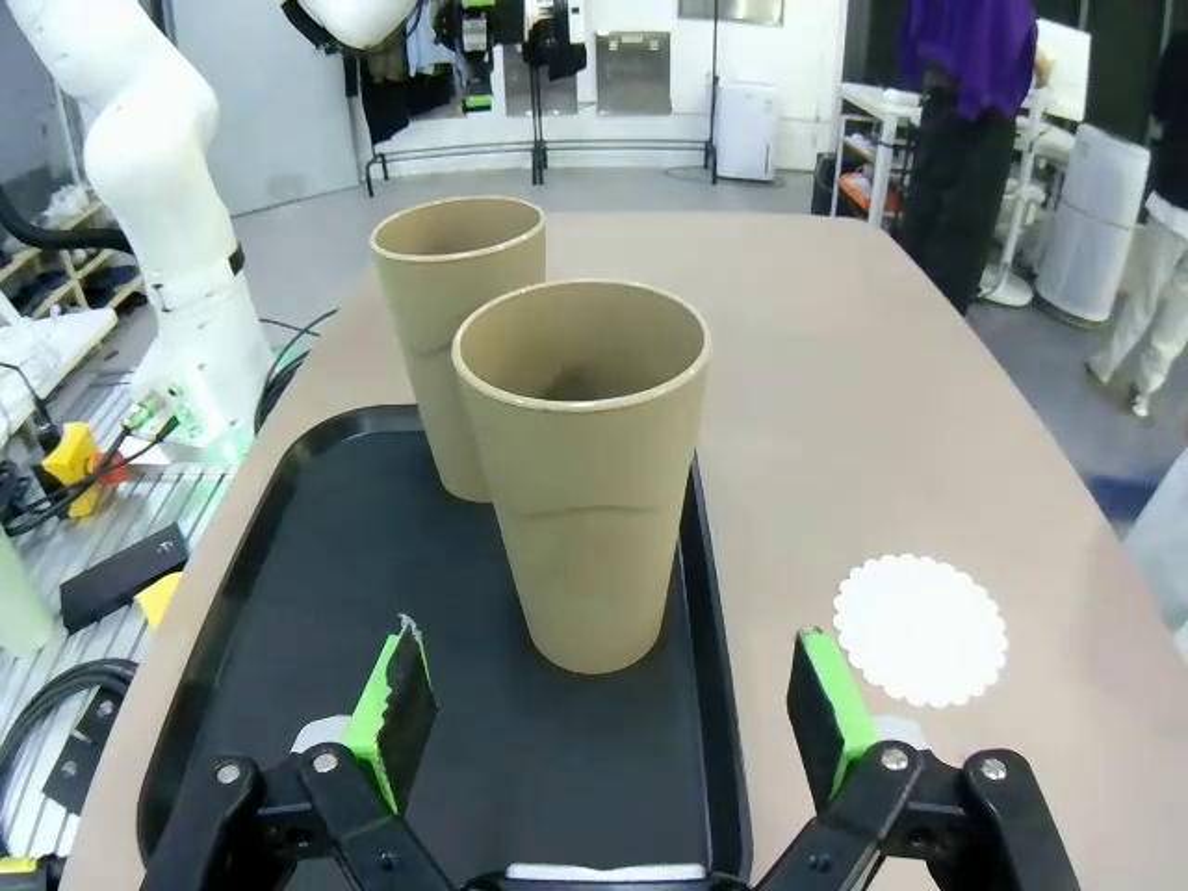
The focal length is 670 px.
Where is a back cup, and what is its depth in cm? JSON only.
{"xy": [431, 335], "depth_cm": 30.7}
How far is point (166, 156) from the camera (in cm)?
45.1
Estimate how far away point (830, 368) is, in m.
0.496
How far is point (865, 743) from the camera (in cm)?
9.8
